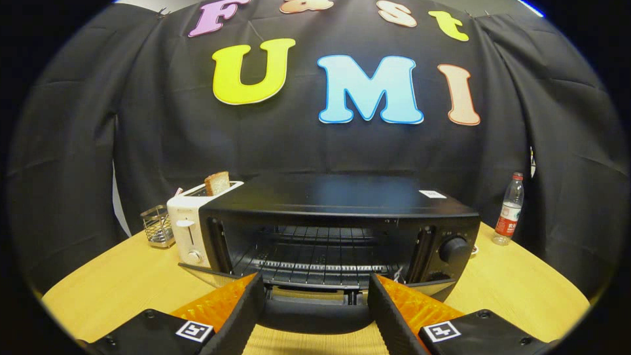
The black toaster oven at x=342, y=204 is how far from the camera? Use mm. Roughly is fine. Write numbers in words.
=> Two hundred thirty-eight millimetres.
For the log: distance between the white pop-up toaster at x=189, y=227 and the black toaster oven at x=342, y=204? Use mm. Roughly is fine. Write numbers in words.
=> Two hundred seventy-nine millimetres.
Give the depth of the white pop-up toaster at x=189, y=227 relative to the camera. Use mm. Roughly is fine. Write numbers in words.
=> Three hundred twenty millimetres.
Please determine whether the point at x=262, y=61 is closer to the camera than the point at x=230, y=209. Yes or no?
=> No.
